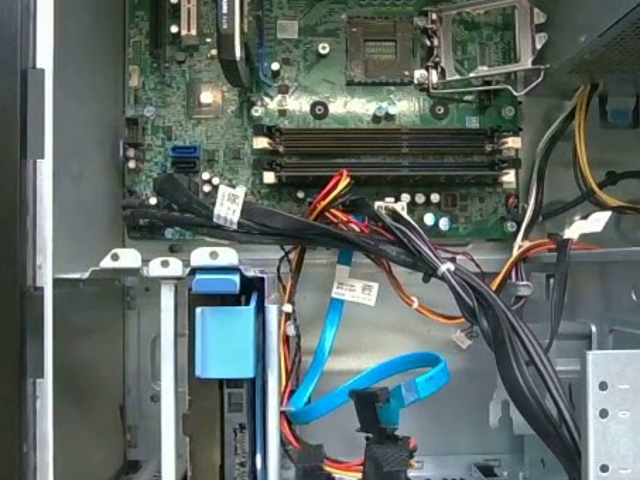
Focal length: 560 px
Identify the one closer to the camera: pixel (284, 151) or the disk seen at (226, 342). The disk seen at (226, 342) is closest.
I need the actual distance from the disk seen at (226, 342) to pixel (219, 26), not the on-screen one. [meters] My estimate is 0.165 m.
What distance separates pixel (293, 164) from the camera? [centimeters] Its depth is about 33.9 cm.
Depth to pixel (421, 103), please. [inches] Approximately 13.9 in.
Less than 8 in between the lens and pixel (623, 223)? No.
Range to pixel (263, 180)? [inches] Close to 13.7 in.
